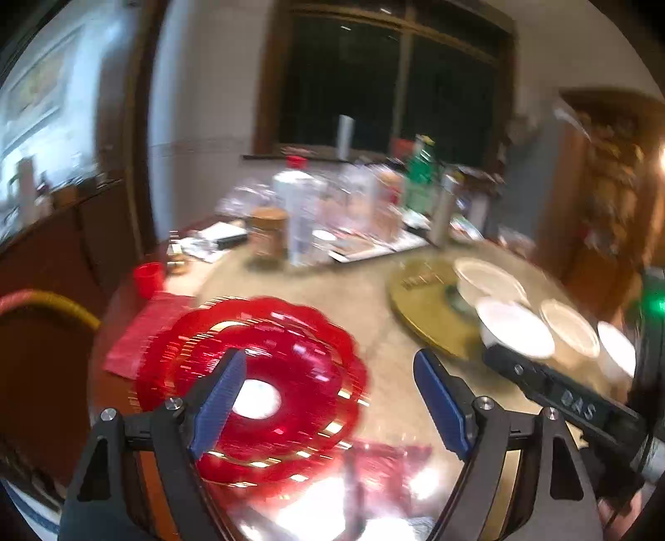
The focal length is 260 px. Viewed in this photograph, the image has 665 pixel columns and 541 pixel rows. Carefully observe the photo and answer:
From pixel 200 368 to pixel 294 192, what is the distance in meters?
0.288

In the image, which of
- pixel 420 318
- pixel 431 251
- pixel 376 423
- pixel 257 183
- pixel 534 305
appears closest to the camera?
pixel 376 423

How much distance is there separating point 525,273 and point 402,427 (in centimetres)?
68.5

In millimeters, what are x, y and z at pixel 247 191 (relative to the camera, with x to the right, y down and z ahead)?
(-233, -257, 672)

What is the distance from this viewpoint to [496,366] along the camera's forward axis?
0.140 meters

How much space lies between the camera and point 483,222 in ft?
4.422

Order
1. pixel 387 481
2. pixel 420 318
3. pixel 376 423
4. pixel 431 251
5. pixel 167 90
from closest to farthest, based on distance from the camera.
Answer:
pixel 387 481
pixel 376 423
pixel 420 318
pixel 431 251
pixel 167 90

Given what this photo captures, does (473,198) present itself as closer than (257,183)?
No

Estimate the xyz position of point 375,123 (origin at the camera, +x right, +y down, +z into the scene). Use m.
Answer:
(0.305, -1.051, 1.451)

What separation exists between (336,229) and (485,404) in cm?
50.6

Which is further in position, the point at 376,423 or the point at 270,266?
the point at 270,266

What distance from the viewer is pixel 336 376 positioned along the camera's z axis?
0.215 metres

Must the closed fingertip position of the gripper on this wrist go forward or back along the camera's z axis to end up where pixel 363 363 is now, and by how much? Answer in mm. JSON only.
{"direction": "forward", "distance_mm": 81}

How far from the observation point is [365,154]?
1.550m

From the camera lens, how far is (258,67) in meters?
1.107

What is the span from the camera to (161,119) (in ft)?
3.823

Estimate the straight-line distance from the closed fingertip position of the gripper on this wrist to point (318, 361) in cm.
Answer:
11.1

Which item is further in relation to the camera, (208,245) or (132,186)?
(132,186)

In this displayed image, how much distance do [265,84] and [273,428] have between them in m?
1.666

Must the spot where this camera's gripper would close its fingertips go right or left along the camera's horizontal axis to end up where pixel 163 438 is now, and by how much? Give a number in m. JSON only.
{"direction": "left", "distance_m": 0.048}

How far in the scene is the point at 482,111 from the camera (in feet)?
4.640

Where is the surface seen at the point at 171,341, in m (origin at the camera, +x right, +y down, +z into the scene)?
(-0.152, 0.058, 0.206)

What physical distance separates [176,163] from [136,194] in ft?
1.160

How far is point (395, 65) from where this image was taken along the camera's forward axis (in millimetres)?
1228

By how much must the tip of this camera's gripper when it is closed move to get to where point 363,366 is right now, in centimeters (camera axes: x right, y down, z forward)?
(2.9, 3.8, 7.9)

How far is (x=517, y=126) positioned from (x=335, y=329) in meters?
1.931

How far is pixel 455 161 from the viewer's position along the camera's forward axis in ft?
5.492
